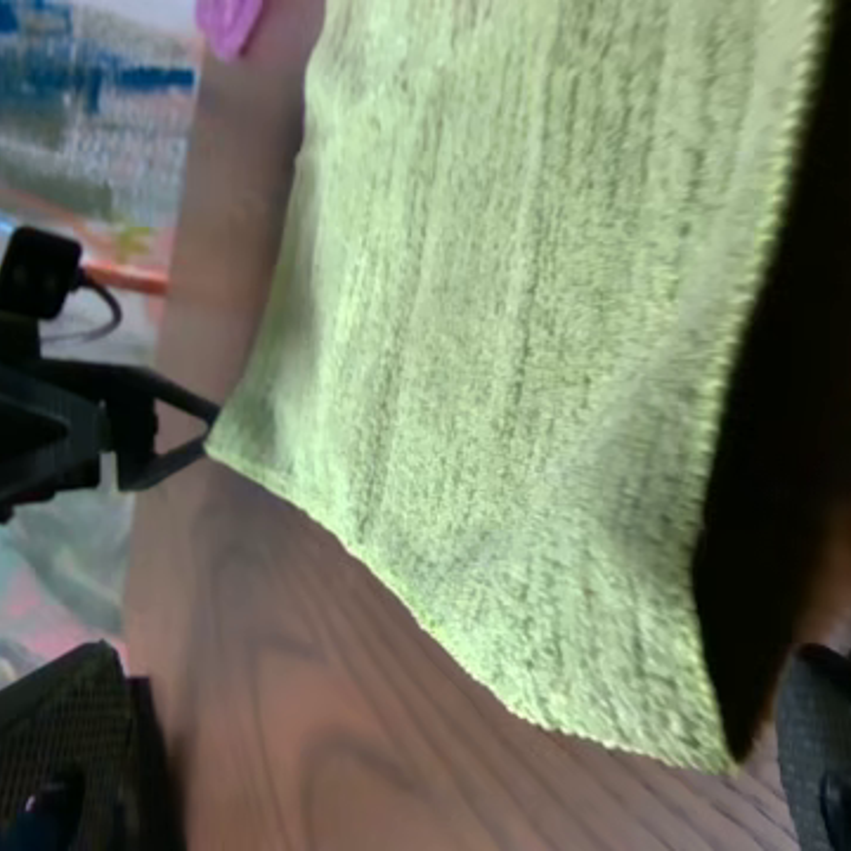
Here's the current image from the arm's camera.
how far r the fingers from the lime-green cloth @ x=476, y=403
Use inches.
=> Estimated at 3.7 inches.
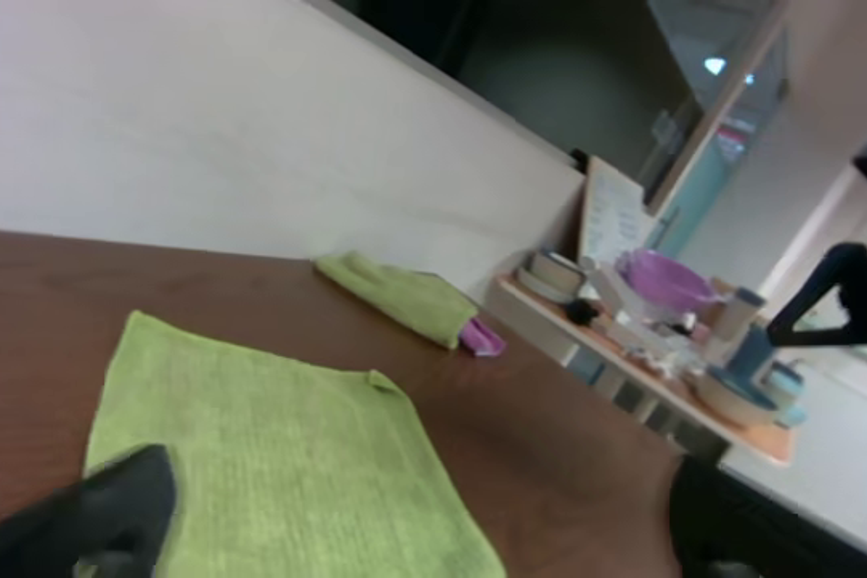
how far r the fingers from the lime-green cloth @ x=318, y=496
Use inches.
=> Estimated at 13.6 inches.
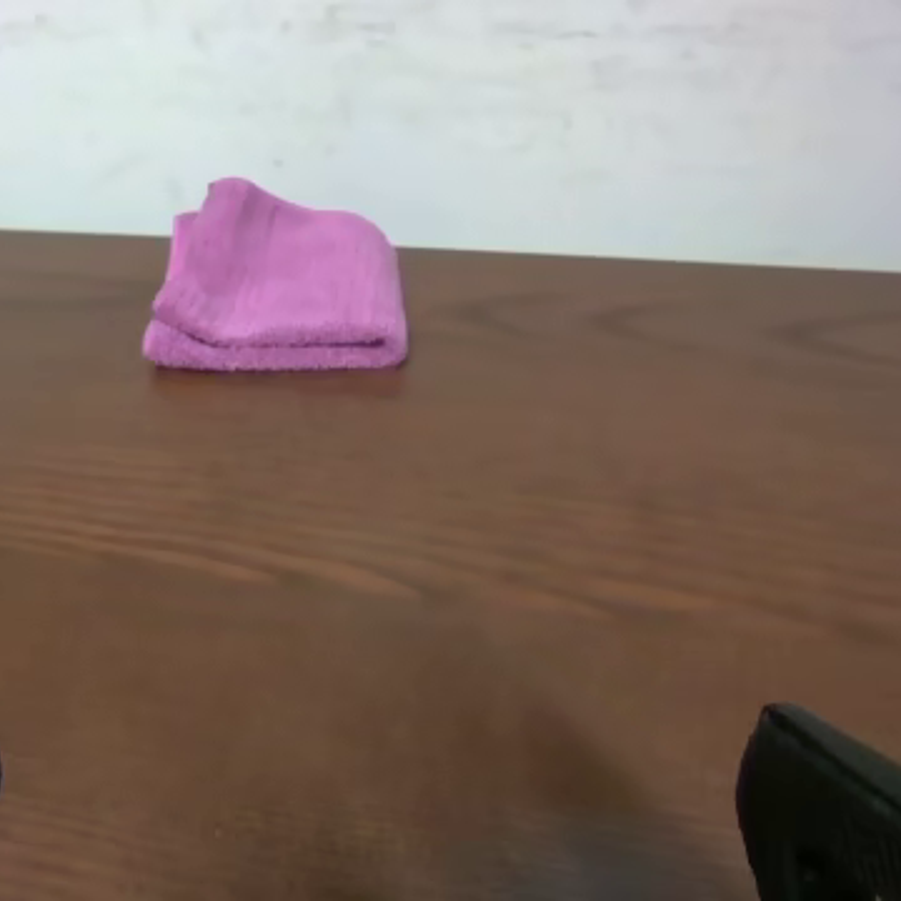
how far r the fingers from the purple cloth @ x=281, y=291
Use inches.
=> Estimated at 16.2 inches.
